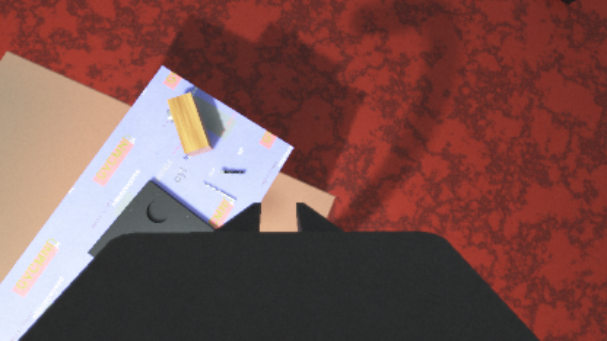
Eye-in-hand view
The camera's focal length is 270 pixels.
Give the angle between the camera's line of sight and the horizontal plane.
79°.
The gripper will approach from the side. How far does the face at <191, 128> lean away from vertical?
89°.
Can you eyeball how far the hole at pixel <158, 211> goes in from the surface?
6 mm.
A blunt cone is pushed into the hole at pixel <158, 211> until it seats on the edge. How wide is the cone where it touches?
32 mm.
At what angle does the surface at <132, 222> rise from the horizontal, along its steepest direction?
0°.
